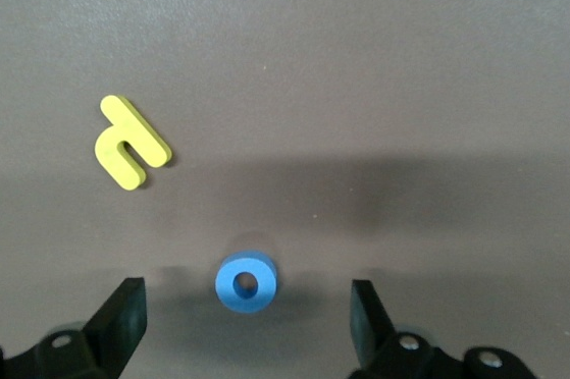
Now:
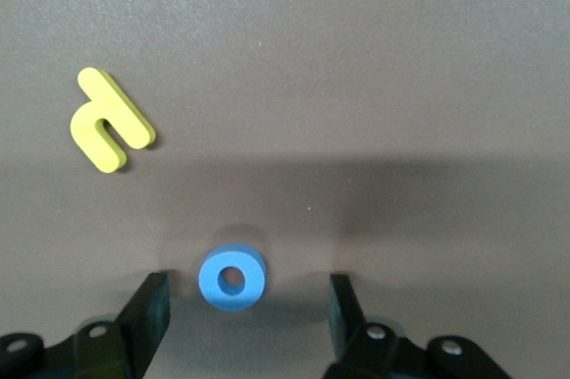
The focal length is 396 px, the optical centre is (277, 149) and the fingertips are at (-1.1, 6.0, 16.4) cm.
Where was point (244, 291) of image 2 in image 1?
[257, 294]
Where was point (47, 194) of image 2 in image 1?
[74, 210]
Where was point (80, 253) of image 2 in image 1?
[105, 262]
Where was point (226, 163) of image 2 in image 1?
[237, 177]
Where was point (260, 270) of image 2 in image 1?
[271, 275]
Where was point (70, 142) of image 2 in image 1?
[95, 162]
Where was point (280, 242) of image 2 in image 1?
[290, 247]
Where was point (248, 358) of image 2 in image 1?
[263, 355]
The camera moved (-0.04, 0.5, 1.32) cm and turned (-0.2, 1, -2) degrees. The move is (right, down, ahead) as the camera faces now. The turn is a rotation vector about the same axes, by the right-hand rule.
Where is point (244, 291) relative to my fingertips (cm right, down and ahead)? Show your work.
In image 1: (257, 294)
Lens distortion: small
With the camera's turn undone = (257, 294) rotated by (0.2, -1, 2) degrees = (245, 292)
Parallax in x = 245 - 244 = 1 px, too small to triangulate
Depth ~ 14.8 cm
Right of the camera = (x - centre x) * depth / focal length = (244 - 277) * 14.8 / 396 = -1.2 cm
Down from the camera = (y - centre y) * depth / focal length = (291 - 149) * 14.8 / 396 = 5.3 cm
From the fingertips = (right, down, depth) - fingertips = (-1.2, 5.3, 14.8) - (-1.1, 6.0, 16.4) = (-0.1, -0.7, -1.6) cm
Between the fingers? yes
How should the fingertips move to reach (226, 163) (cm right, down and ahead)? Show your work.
In image 1: (237, 177)
Lens distortion: small
With the camera's turn undone = (237, 177) rotated by (0.2, -1, 2) degrees = (229, 174)
Parallax in y = 174 - 163 = 11 px
Pixels from centre = 174 - 149 = 25 px
Depth = (focal length * move down - pixels from centre * move ahead) / parallax = (396 * 0.5 - 25 * 1.32) / 11 = (198 - 33) / 11 = 165 / 11 = 15.0 cm
Right of the camera = (x - centre x) * depth / focal length = (226 - 277) * 15.0 / 396 = -1.9 cm
Down from the camera = (y - centre y) * depth / focal length = (163 - 149) * 15.0 / 396 = 0.5 cm
From the fingertips = (right, down, depth) - fingertips = (-1.9, 0.5, 15.0) - (-1.1, 6.0, 16.4) = (-0.8, -5.5, -1.4) cm
Between the fingers? no
